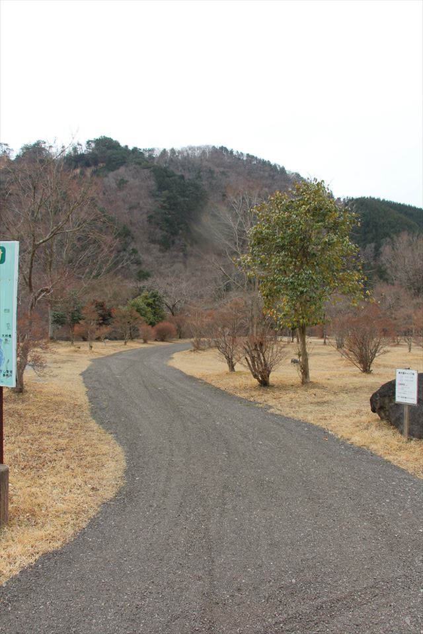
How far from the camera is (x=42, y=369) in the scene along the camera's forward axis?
9773 millimetres

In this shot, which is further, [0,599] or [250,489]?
[250,489]

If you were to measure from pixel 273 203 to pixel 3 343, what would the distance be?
8820mm

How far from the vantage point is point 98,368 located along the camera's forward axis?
48.8 ft

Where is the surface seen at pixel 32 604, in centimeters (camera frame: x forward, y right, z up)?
(226, -100, -160)

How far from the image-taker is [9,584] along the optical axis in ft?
8.02

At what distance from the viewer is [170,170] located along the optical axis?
7050 cm

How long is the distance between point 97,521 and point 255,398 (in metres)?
6.18

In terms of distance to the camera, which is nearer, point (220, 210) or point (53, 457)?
point (53, 457)

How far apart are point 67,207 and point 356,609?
1541 cm

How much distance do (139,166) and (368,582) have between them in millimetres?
73113

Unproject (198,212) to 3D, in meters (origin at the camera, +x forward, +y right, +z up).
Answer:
(63.06, -2.00, 16.13)

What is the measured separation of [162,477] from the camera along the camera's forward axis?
4289mm

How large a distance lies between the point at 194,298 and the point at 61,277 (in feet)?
107

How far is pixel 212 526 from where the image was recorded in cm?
320

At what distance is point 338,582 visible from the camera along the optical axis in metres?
2.46

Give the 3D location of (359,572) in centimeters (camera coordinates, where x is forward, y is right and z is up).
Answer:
(257, 94, -162)

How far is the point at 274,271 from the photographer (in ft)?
34.2

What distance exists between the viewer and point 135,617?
2.16 m

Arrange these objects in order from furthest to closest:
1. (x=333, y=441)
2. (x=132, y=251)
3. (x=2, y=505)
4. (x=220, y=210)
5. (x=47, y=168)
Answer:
(x=132, y=251)
(x=220, y=210)
(x=47, y=168)
(x=333, y=441)
(x=2, y=505)

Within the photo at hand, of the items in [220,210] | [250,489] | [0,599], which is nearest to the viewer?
[0,599]

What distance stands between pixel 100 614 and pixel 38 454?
3.11 metres

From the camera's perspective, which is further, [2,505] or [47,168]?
[47,168]
